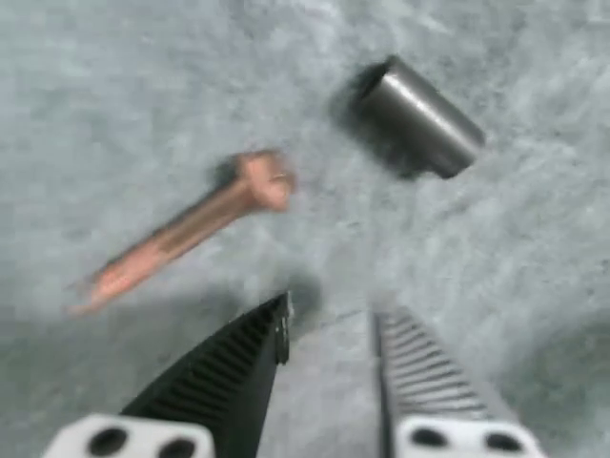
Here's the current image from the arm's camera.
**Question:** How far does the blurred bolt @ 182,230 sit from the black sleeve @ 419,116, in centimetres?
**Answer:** 7.5

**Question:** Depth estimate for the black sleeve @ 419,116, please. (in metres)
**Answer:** 0.114

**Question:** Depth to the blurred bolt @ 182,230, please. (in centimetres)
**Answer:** 12.8

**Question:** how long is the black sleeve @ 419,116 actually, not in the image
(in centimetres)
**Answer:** 3.9

